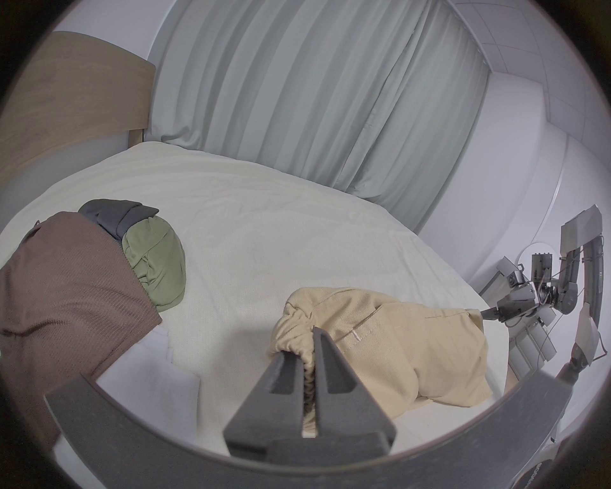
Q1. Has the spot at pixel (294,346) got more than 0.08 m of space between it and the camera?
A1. No.

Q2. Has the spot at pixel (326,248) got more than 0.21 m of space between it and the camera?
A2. Yes.

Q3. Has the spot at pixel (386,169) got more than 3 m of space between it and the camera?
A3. No.

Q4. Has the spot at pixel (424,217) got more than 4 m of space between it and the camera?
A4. No.

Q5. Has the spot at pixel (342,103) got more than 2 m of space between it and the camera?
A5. No.

